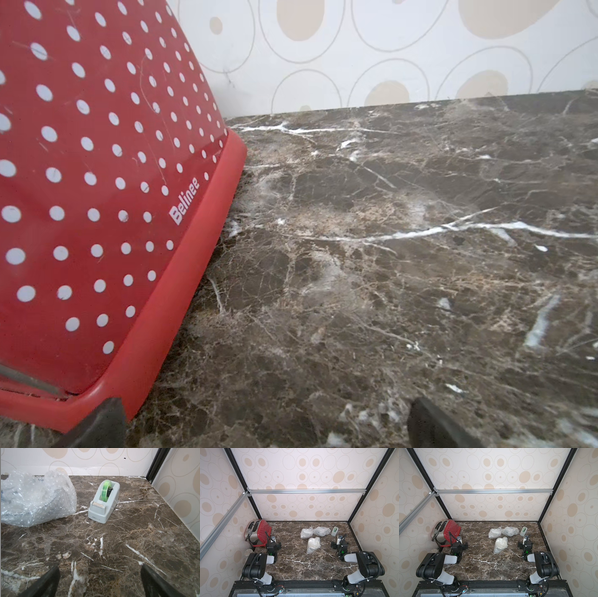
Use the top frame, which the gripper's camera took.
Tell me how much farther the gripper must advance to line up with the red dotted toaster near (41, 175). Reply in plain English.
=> 6.2 cm.
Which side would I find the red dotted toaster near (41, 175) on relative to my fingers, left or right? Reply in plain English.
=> That's left.
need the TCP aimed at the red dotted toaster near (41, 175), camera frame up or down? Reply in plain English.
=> Nudge it up.
